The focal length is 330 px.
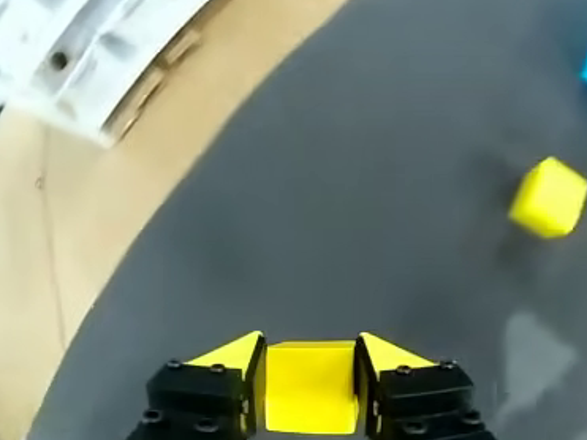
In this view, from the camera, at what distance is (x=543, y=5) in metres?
0.169

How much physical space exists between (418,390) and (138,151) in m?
1.352

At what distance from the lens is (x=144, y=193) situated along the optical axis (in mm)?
1182

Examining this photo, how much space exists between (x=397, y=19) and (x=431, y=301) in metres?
0.194

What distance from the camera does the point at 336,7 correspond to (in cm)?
105.6

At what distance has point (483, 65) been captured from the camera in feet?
0.590

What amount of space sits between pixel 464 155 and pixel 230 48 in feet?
3.983

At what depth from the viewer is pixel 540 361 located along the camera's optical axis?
0.476 feet

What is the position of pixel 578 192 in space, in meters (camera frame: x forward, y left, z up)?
(0.126, -0.148, 0.013)

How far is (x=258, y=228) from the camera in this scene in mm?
210

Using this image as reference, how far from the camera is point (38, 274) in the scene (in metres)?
1.325

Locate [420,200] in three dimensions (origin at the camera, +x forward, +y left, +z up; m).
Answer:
(0.183, -0.073, 0.011)

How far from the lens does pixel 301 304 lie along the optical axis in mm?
195

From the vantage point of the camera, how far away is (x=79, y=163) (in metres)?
1.305

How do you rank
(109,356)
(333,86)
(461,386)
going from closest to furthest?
1. (461,386)
2. (333,86)
3. (109,356)

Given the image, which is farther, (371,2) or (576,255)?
(371,2)

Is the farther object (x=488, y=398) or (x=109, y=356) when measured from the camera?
(x=109, y=356)

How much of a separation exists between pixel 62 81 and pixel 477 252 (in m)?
1.263

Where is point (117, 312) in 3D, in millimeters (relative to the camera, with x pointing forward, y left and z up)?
(238, 144, -76)

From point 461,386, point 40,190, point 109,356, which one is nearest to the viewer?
point 461,386

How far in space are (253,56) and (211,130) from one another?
12.65 inches

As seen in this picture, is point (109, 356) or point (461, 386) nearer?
point (461, 386)

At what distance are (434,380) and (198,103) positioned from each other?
1252 millimetres
